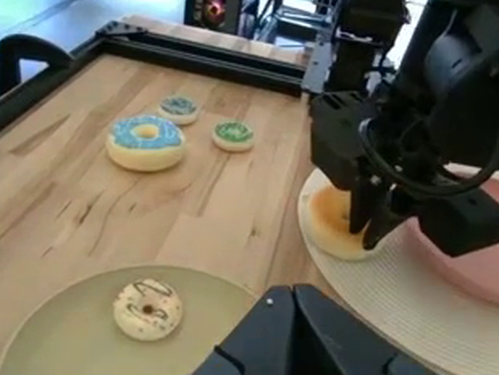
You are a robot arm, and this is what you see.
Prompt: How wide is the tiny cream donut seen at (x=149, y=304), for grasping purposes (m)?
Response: 0.046 m.

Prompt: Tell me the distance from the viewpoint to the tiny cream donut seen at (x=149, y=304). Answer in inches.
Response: 15.0 in.

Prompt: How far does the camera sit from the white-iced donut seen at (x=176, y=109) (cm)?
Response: 64.6 cm.

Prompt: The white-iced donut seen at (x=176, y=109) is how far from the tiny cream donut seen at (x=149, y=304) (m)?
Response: 0.332 m.

